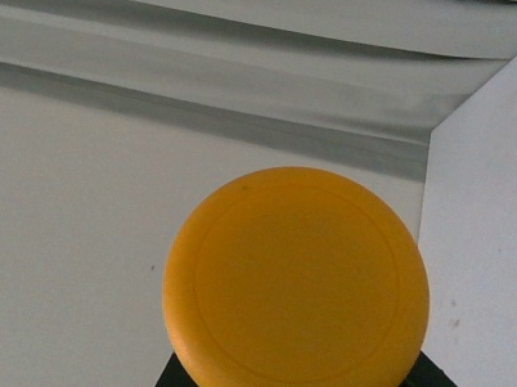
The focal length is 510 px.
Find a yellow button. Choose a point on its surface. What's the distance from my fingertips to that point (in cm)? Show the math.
Where the fingertips would meet: at (263, 311), depth ≈ 10.0 cm
Yellow button: at (295, 286), depth ≈ 7.0 cm
Forward = object depth - fingertip depth = 7.0 - 10.0 = -3.0 cm
Right of the fingertips ≈ 0.2 cm
Down from the fingertips ≈ -1.0 cm
Distance = sqrt(forward^2 + right^2 + down^2) = sqrt((-3.0)^2 + 0.2^2 + (-1.0)^2) = 3.2 cm
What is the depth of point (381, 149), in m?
0.876
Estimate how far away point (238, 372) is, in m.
0.067
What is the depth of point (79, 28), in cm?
67.6
